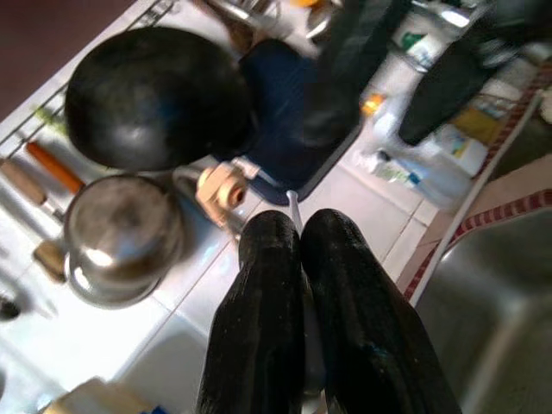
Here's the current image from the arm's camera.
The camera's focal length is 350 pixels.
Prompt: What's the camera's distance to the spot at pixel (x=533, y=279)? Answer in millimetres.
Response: 452 millimetres.

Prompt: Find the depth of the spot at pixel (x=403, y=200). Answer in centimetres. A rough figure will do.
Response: 63 centimetres.

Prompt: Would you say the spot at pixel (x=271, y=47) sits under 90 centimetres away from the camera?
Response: Yep.

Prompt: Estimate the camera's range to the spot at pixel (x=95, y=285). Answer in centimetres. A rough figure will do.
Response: 50 centimetres.

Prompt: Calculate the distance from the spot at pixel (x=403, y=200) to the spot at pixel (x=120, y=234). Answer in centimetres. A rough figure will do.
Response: 47 centimetres.

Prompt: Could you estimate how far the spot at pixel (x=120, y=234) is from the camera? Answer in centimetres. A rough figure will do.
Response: 46 centimetres.

